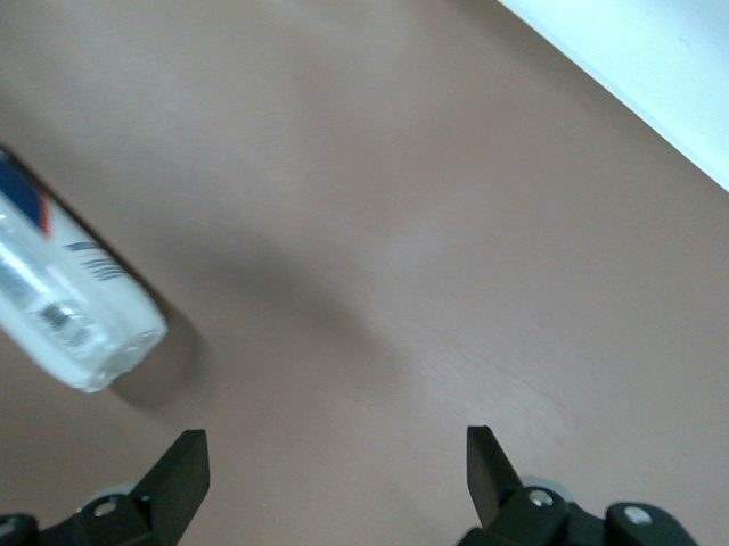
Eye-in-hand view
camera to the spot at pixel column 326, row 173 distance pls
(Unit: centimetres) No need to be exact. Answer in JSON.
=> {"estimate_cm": 33}
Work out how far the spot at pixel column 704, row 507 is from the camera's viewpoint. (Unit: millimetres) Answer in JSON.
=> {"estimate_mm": 316}
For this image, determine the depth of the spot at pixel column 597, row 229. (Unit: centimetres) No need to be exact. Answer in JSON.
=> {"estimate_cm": 33}
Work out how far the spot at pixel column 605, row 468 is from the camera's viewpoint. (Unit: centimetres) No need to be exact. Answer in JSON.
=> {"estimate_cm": 32}
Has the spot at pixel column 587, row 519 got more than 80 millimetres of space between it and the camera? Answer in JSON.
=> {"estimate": true}
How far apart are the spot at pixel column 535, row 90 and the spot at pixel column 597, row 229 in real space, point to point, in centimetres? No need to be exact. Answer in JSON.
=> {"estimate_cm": 12}
